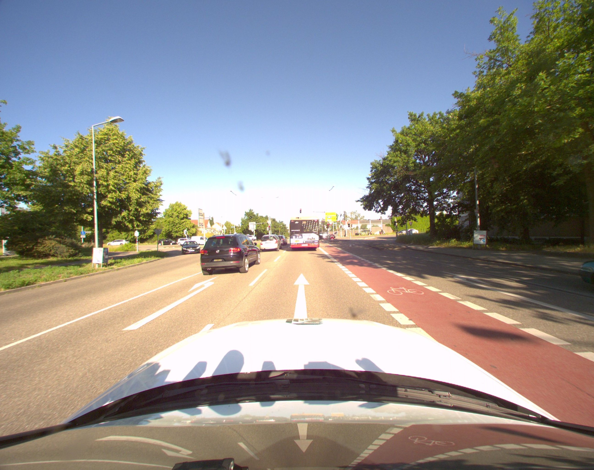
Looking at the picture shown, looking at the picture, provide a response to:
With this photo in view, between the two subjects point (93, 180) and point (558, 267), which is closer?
point (558, 267)

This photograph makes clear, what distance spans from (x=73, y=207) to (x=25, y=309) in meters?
9.34

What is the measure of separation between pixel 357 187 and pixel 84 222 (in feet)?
70.3

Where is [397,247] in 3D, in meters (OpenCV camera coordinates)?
(8.20, 1.20, 19.00)

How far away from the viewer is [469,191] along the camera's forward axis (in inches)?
612

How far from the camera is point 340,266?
406 inches

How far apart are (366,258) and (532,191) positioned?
36.4 ft

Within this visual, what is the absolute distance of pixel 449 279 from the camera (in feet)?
23.4

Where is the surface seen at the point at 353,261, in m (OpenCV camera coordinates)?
(2.88, 1.49, 12.15)

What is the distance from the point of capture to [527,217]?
14.0 metres

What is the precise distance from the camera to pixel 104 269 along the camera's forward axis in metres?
12.2

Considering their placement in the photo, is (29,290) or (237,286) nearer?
(237,286)

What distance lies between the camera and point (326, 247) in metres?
24.2

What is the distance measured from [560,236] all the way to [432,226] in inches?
351

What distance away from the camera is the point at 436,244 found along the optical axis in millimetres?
18153

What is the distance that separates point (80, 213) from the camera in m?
12.7

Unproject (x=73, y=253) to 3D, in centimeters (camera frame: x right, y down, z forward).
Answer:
(-1979, 173, 1930)

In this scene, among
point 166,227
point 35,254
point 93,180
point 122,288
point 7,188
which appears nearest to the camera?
point 122,288

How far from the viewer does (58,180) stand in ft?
42.1

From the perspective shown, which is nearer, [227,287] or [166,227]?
[227,287]

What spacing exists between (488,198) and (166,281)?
64.0 feet

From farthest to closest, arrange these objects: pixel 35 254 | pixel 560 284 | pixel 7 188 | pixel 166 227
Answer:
1. pixel 166 227
2. pixel 35 254
3. pixel 7 188
4. pixel 560 284

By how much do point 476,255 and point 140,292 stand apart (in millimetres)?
15232
